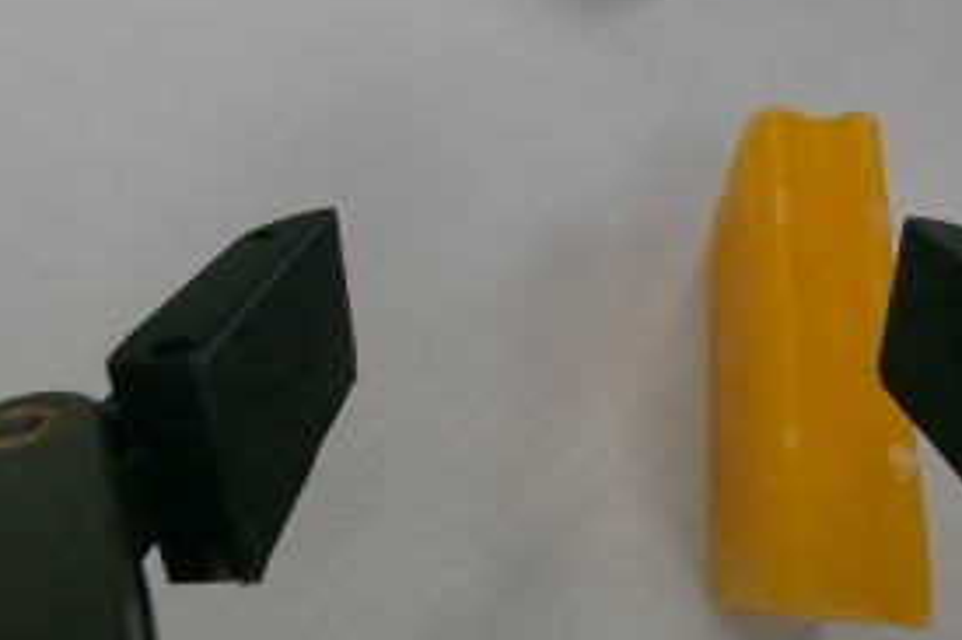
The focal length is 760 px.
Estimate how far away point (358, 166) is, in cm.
24.2
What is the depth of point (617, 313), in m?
0.223
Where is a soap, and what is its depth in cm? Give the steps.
Location: (816, 477)
Edge pixels: (820, 120), (820, 617)
Size in the image = 617 - 120 = 497 px
Real size ~ 10.3 cm
Depth = focal length * real size / size in the image = 760 * 10.3 / 497 = 15.8 cm
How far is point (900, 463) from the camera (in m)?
0.145
